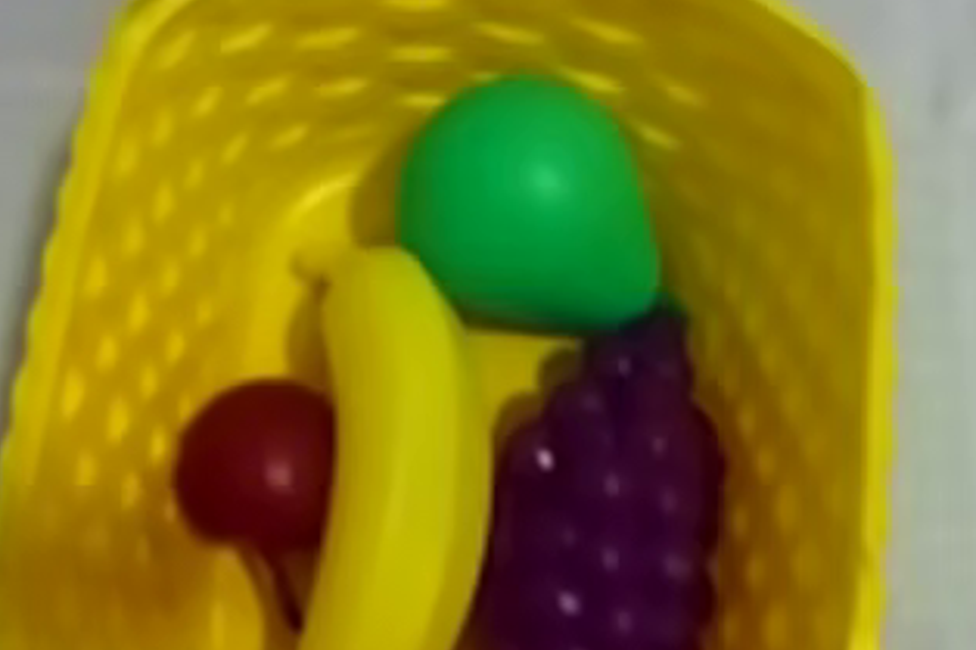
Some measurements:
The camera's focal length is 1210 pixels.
Measure the width of the green fruit from the image.
6.6 cm

Now find how far the yellow basket at (296, 38) is from the banana at (405, 536).
13.6 cm

